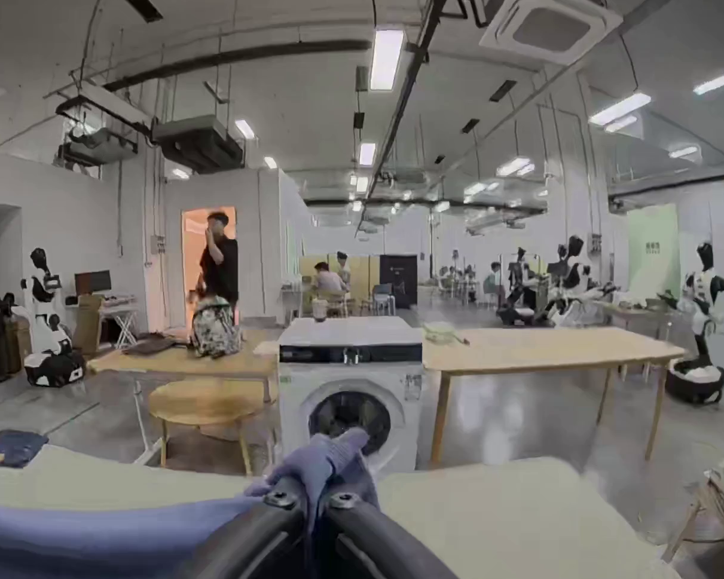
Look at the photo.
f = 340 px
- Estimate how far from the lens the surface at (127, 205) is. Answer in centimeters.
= 511.6
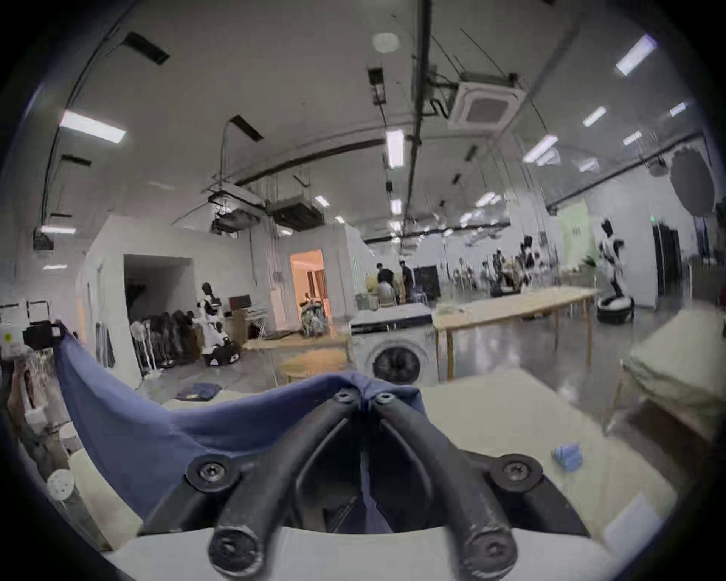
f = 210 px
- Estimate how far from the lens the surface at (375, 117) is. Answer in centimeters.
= 433.0
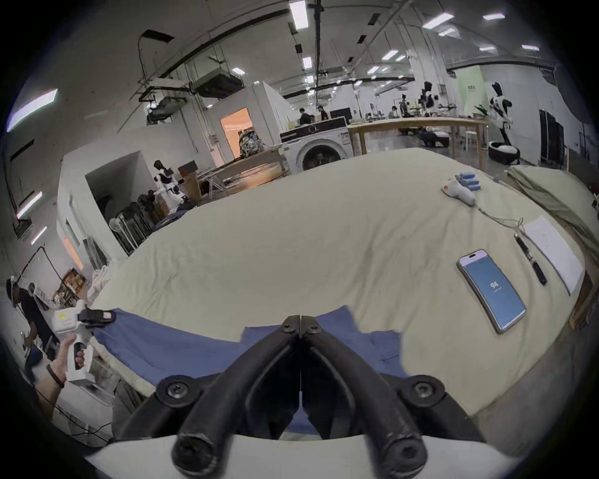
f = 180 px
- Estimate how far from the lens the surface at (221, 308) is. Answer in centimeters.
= 32.7
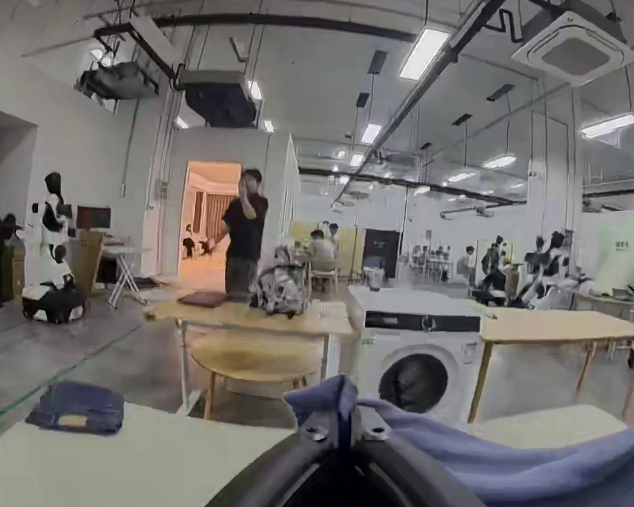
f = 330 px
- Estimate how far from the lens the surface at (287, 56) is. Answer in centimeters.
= 675.8
